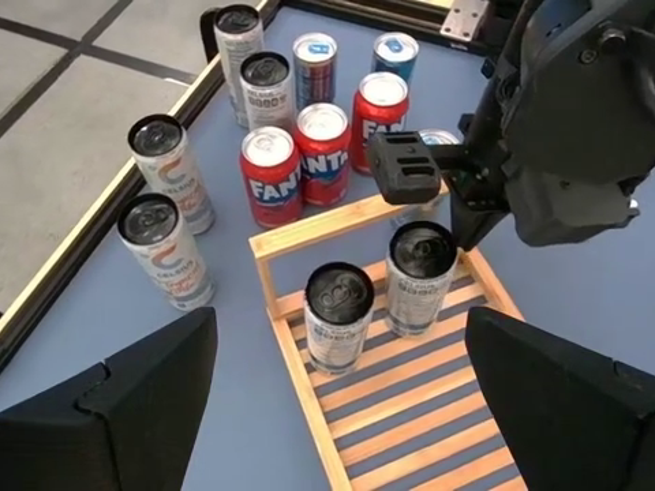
Query: Could a parallel gripper set to 12 centimetres close around the white can seen at x=420, y=277? Yes or no?
Result: yes
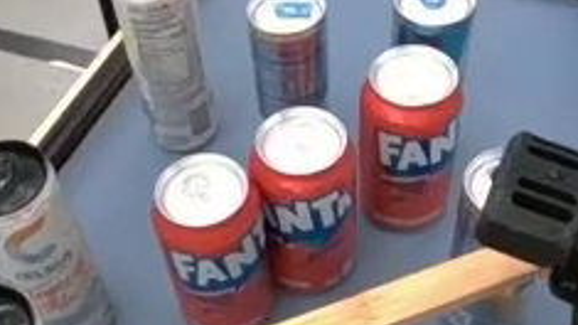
Query: Could a parallel gripper set to 4 centimetres close around the red can seen at x=303, y=193? Yes or no?
Result: no
